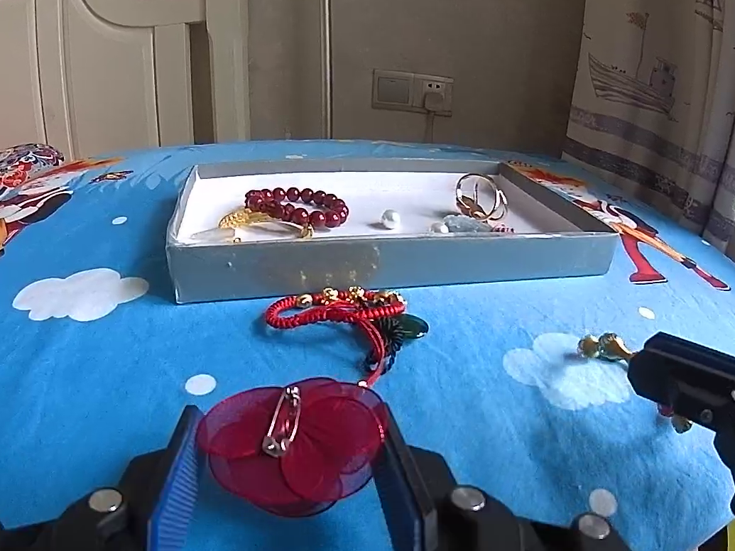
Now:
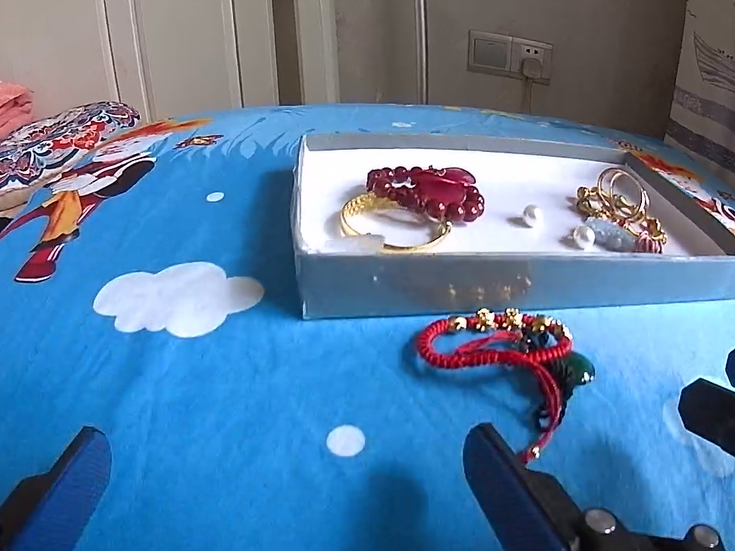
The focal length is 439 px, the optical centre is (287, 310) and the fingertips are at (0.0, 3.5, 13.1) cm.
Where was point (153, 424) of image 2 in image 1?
[51, 381]
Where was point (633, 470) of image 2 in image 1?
[468, 404]
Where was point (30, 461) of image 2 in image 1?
out of view
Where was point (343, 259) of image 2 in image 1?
[203, 249]
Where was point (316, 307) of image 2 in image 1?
[186, 292]
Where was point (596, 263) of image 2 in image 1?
[430, 243]
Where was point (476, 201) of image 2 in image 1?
[338, 210]
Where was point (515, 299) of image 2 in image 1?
[360, 280]
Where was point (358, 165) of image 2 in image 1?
[241, 188]
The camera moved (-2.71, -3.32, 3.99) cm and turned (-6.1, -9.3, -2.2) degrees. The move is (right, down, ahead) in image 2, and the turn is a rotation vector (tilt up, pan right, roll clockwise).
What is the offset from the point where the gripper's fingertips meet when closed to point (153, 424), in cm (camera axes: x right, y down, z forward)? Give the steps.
In image 1: (51, 381)
Lens distortion: large, but it mostly cancels out here
Without the rotation = (51, 381) rotated by (6.1, 9.3, 2.2) degrees = (137, 323)
Shift in y = 323 - 424 = -101 px
Pixels from centre = 323 - 310 = 13 px
Depth = (focal length · move down - pixels from centre · move ahead) / shift = (439 · (-3.32) - 13 · 3.99) / (-101) = (-1457.48 - 51.87) / (-101) = -1509.35 / (-101) = 14.9 cm
Right of the camera ≈ -4.9 cm
Down from the camera ≈ 4.2 cm
From the fingertips = (right, down, depth) - fingertips = (-4.9, 4.2, 14.9) - (0.0, 3.5, 13.1) = (-4.9, 0.7, 1.8) cm
If I closed now, would that point be between the fingertips? no
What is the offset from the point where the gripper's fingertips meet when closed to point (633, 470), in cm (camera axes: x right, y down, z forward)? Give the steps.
In image 1: (468, 404)
Lens distortion: too large to triangulate
Depth ≈ 11.2 cm
Right of the camera ≈ 12.3 cm
Down from the camera ≈ 5.7 cm
From the fingertips = (right, down, depth) - fingertips = (12.3, 5.7, 11.2) - (0.0, 3.5, 13.1) = (12.3, 2.2, -1.9) cm
If I closed now, would that point be between the fingertips? no
